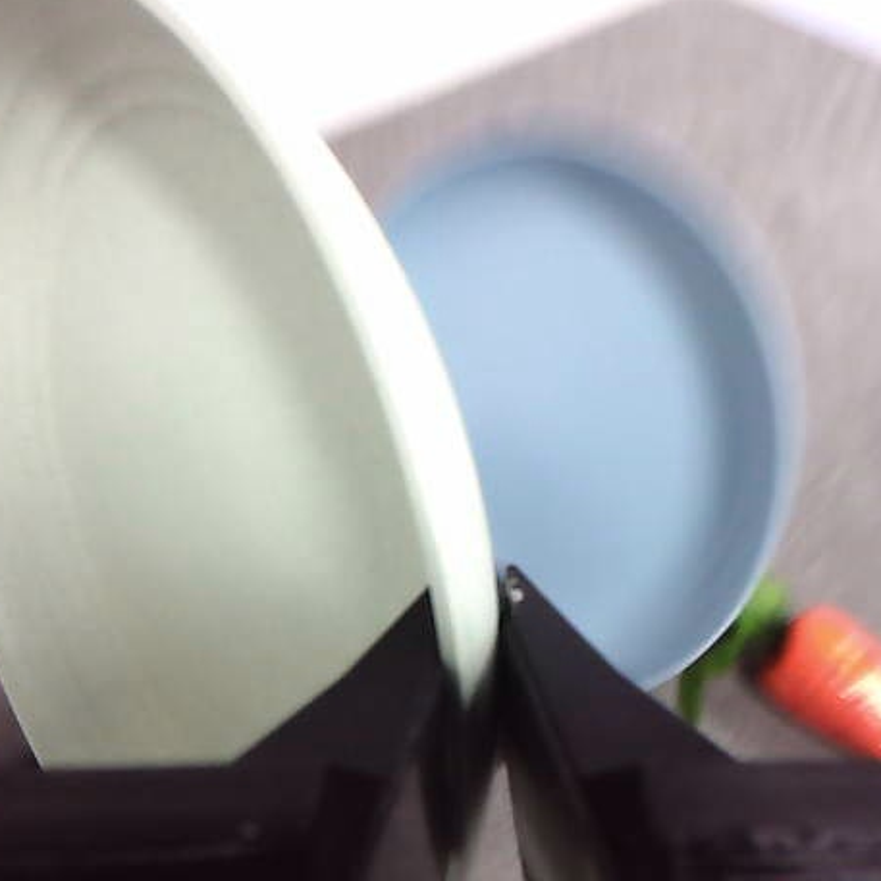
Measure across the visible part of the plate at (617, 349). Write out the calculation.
Real span ≈ 18.1 cm
Edge pixels: (542, 144), (710, 639)
Span in pixels = √((710 - 542)² + (639 - 144)²) = 523 px
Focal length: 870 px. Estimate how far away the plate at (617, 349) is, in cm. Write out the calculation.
Depth = focal length · real span / span in pixels = 870 · 18.1 / 523 = 30.1 cm
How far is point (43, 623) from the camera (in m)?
0.212
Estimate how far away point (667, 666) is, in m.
0.296
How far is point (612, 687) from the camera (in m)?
0.093
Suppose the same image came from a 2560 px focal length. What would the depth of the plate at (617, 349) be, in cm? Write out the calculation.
Depth = focal length · real span / span in pixels = 2560 · 18.1 / 523 = 88.6 cm
